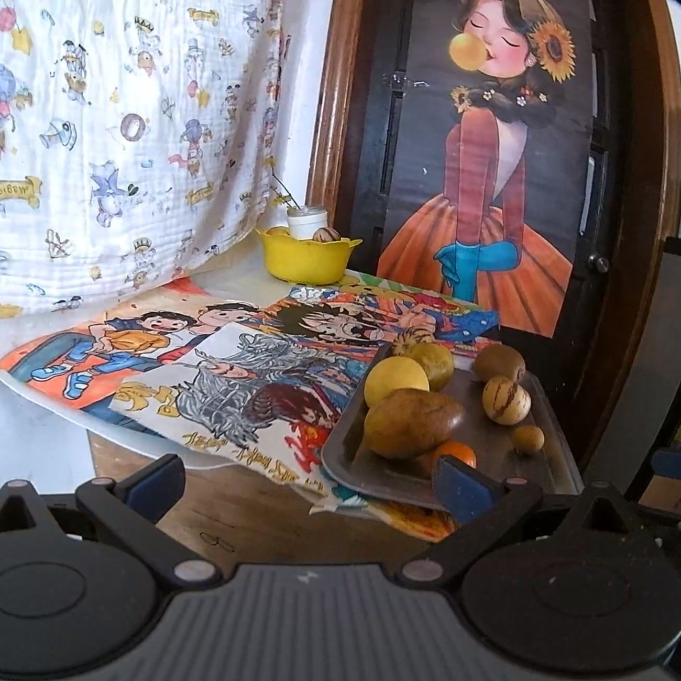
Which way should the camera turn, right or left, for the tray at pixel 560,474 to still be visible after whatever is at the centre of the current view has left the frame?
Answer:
right
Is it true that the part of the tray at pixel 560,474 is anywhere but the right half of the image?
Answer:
no
